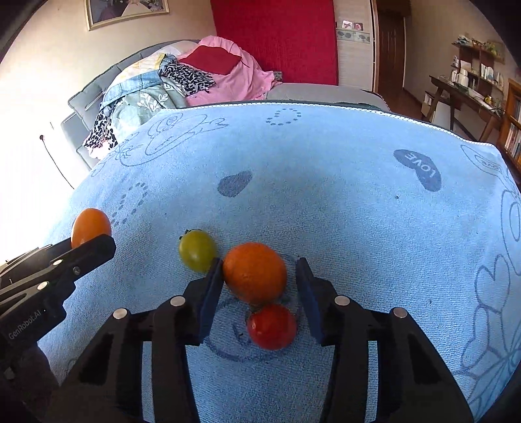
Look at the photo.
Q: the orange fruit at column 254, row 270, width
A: 3.8cm
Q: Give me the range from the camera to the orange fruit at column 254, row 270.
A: 10.2cm
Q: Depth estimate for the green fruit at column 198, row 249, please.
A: 12.9cm
